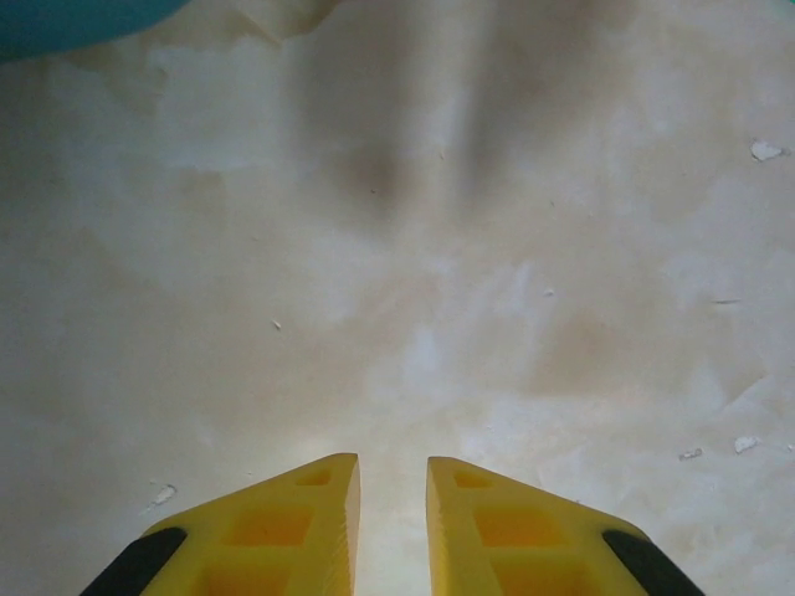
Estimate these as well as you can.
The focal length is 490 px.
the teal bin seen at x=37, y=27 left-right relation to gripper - Left.
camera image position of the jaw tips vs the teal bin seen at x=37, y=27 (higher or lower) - Lower.
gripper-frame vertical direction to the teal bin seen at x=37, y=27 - Up.
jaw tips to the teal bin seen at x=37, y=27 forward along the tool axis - 3.6 cm.
